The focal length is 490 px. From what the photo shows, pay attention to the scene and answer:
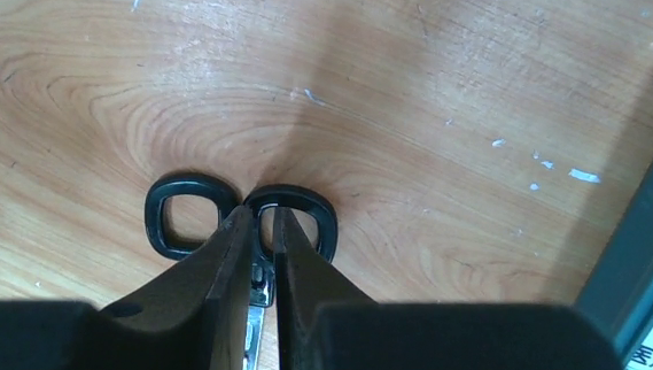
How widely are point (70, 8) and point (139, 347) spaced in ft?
0.395

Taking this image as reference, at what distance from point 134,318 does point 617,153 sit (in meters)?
0.132

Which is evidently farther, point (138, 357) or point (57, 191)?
point (57, 191)

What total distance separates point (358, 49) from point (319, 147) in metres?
0.031

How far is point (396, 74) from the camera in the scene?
0.439 feet

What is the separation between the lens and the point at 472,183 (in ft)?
0.487

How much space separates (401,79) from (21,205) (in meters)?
0.135

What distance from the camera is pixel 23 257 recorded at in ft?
0.577

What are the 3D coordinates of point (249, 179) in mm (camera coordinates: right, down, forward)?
(-24, -2, 153)

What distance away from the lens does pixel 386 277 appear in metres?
0.168

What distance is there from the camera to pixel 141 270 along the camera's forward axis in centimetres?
17.4

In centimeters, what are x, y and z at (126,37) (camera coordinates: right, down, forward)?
(-5.7, -4.2, 13.3)

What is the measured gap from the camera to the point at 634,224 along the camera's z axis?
0.467ft

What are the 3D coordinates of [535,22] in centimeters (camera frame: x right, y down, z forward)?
(5.2, -4.1, 12.5)

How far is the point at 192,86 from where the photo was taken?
0.456ft

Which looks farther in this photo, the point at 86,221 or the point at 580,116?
the point at 86,221

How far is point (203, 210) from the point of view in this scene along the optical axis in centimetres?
16.0

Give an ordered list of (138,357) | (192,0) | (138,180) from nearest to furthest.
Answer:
1. (138,357)
2. (192,0)
3. (138,180)

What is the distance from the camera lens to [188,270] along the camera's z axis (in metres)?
0.094

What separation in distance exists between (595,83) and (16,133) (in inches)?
6.74

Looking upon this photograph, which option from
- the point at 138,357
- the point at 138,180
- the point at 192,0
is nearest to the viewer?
the point at 138,357

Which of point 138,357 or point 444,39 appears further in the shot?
point 444,39

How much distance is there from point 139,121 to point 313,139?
5.4cm
